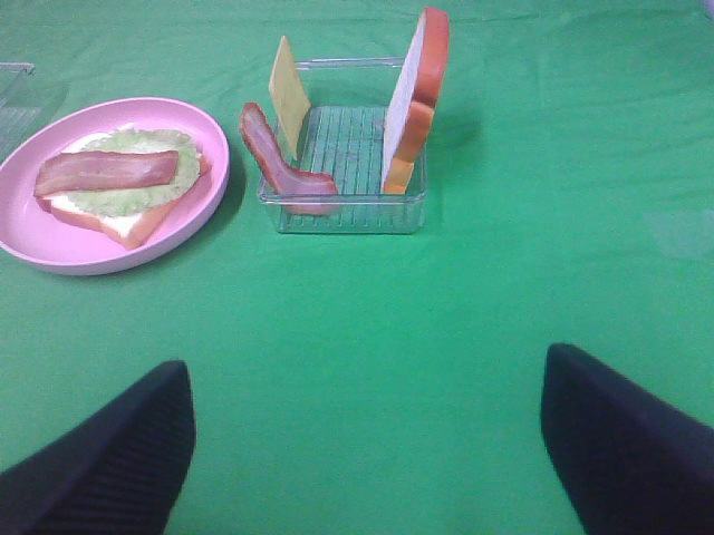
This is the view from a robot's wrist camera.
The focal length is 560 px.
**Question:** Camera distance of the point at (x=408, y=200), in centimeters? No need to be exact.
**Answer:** Estimated at 42cm.

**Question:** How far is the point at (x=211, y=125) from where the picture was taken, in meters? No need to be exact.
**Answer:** It's about 0.52m away.

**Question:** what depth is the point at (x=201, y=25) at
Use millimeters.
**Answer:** Approximately 691mm.

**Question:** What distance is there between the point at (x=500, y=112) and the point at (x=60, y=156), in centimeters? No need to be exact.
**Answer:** The distance is about 41cm.

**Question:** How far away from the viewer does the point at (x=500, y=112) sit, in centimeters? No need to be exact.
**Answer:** The depth is 55cm.

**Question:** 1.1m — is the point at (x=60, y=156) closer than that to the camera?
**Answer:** Yes

